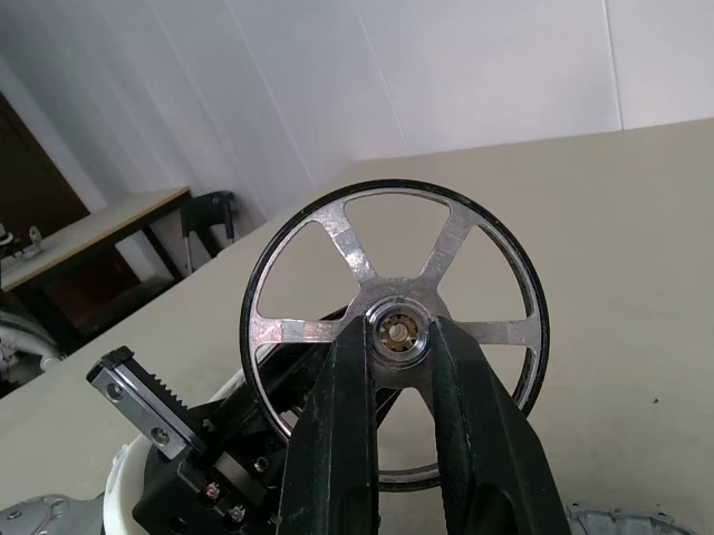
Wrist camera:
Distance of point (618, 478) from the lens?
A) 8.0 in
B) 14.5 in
A
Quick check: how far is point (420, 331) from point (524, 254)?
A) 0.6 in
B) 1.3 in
B
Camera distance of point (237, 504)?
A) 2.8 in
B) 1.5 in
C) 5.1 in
C
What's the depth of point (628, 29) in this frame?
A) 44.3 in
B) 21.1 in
B
